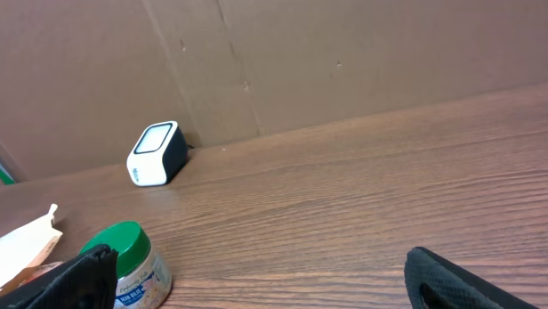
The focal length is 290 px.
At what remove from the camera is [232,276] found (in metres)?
0.32

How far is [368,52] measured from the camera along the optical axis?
53.8 cm

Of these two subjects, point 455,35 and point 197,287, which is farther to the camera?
point 455,35

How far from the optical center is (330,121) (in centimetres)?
61.5

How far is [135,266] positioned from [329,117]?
0.46 meters

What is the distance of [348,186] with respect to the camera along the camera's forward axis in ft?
1.34

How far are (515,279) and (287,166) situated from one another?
324mm

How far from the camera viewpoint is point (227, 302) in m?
0.29

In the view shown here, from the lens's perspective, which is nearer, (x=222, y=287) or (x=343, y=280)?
(x=343, y=280)

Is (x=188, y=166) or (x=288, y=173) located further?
(x=188, y=166)

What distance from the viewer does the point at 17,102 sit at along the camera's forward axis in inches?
28.94

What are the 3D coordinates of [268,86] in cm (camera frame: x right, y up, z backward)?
(-1.2, 14.0, -59.8)

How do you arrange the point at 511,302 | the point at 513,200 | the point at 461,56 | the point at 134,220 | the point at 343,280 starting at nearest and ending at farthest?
the point at 511,302, the point at 343,280, the point at 513,200, the point at 134,220, the point at 461,56

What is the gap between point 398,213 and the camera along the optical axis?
34.0cm

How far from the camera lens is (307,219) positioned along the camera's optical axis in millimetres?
371

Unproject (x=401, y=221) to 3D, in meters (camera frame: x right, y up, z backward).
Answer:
(0.144, -0.075, -0.327)

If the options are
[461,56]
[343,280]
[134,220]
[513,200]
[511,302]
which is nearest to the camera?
[511,302]

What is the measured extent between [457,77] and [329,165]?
305 millimetres

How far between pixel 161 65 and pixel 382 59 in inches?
17.67

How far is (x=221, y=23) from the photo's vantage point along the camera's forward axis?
1.802 feet

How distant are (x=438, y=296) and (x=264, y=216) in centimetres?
32.7

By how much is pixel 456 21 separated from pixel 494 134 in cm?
20.8

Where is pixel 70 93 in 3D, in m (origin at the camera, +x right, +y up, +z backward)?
(-0.496, 0.150, -0.687)
